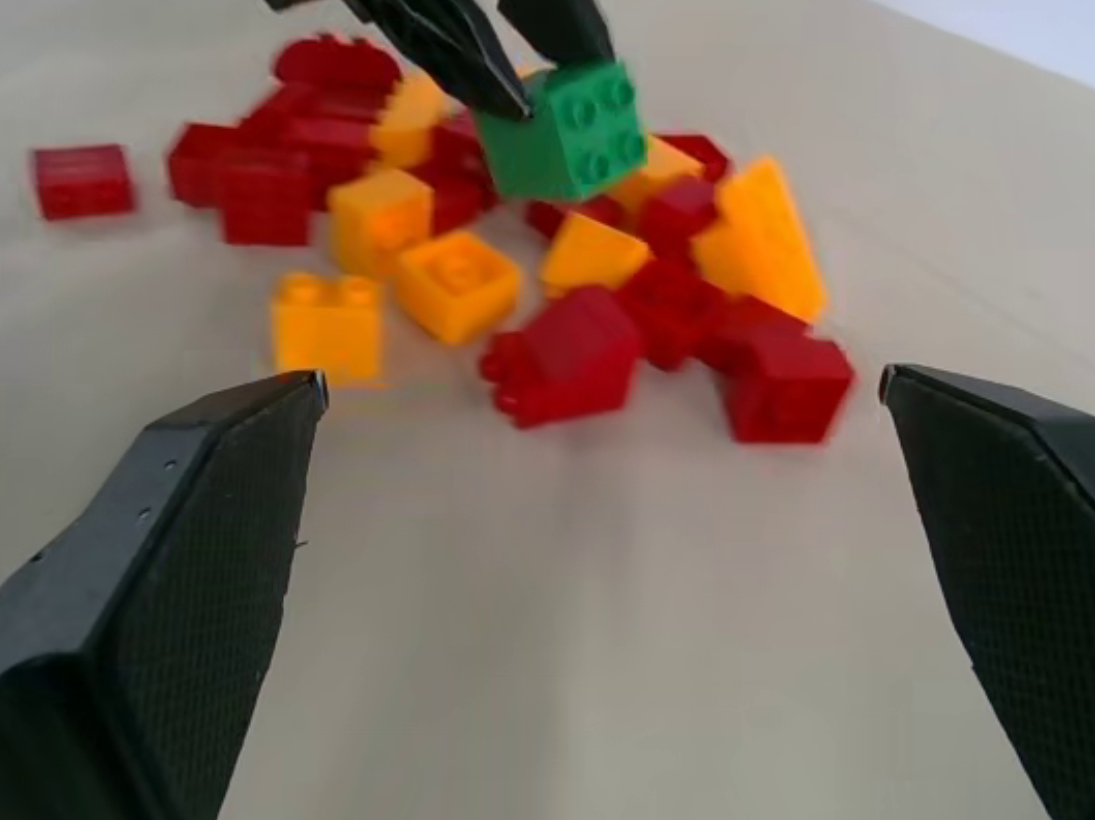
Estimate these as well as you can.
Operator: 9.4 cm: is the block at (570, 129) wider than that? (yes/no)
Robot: no
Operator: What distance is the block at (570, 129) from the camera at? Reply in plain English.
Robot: 23.8 cm or so.
